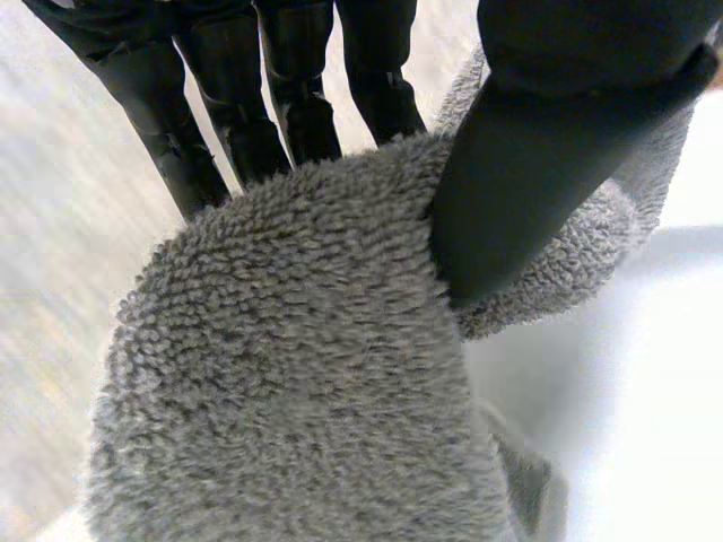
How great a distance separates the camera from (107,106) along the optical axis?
57.3 centimetres

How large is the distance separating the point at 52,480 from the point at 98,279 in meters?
0.254

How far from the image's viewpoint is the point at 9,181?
20.71 inches

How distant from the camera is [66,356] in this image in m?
0.551

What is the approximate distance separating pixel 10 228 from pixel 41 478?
12.08 inches

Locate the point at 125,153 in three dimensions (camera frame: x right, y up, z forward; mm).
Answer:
(-313, 161, 582)

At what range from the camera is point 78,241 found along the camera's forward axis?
558 millimetres

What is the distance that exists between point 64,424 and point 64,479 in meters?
0.069

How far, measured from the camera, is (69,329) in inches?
21.78

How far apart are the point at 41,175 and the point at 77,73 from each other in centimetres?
13.8

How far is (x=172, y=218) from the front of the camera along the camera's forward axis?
0.607 m

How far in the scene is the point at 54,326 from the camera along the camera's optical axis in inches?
21.49

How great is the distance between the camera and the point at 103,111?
0.570m

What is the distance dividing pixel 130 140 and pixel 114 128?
23 millimetres

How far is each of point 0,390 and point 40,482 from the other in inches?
4.88

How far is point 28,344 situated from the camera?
0.534 m

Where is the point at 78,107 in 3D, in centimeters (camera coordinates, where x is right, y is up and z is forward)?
(-36.1, 21.2, 55.8)

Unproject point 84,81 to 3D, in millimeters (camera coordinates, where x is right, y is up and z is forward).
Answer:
(-355, 247, 561)
